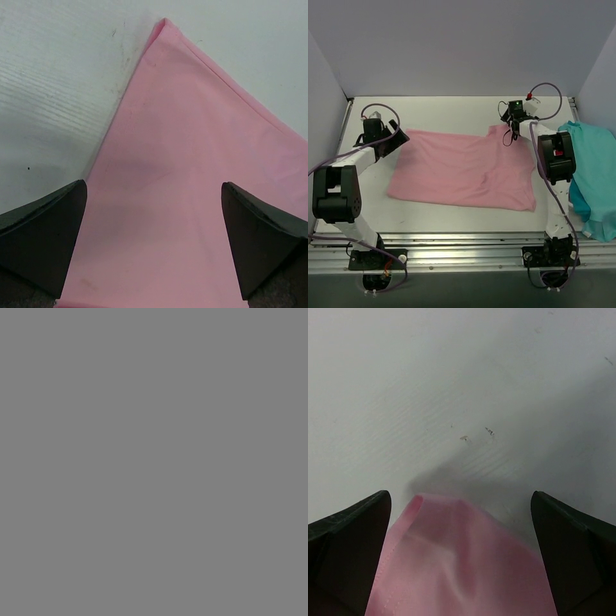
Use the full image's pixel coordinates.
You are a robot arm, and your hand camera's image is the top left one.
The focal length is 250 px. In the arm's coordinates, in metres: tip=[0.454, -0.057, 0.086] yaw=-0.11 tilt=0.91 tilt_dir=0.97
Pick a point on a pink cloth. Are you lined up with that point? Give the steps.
Pink cloth: pixel (215, 167)
Where the gripper would land if lowered straight down: (115, 169)
Error right in the image ≈ 0.109 m
Error up in the image ≈ -0.006 m
Image right, in the arm's axes = (cos(yaw), sin(yaw)) = (cos(-0.11), sin(-0.11)) = (0.994, -0.110)
Image up, in the arm's axes = (-sin(yaw), cos(yaw)) = (0.110, 0.994)
Move = error right * image right + error up * image up = 0.109 * (0.994, -0.110) + (-0.006) * (0.110, 0.994) = (0.108, -0.018) m
Target = tip + move = (0.454, -0.057) + (0.108, -0.018) = (0.562, -0.075) m
Length of the move = sqrt(0.108^2 + (-0.018)^2) = 0.109 m
Lined up (within 0.02 m)? 0.109 >= 0.02, so no
